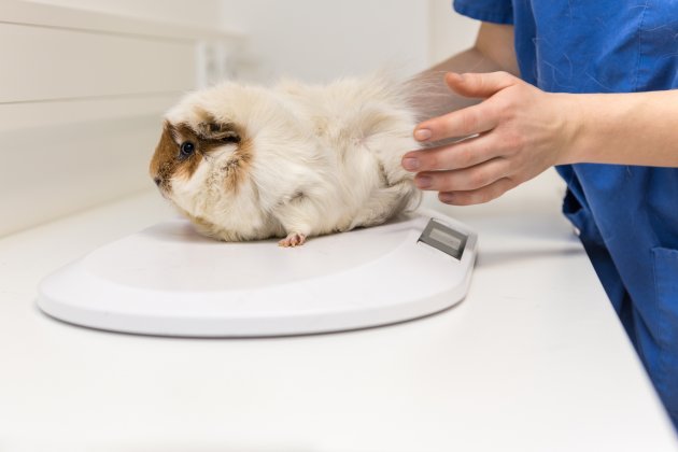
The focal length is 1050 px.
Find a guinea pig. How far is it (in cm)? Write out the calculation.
Pixel: (287, 158)
Endpoints: (150, 169), (417, 147)
Size in pixels = √((417 - 150)² + (169 - 147)²) = 268 px
Actual size ≈ 26.1 cm
Distance from the camera = focal length × actual size / size in pixels = 1050 × 26.1 / 268 = 102.3 cm
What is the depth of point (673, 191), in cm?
106.5
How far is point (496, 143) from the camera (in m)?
0.941
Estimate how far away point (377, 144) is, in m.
1.060
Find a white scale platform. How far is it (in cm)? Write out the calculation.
Pixel: (264, 281)
Endpoints: (41, 294), (470, 268)
Size in pixels = √((470 - 41)² + (294 - 268)²) = 430 px
Actual size ≈ 36.8 cm
Distance from the camera = focal length × actual size / size in pixels = 1050 × 36.8 / 430 = 89.9 cm
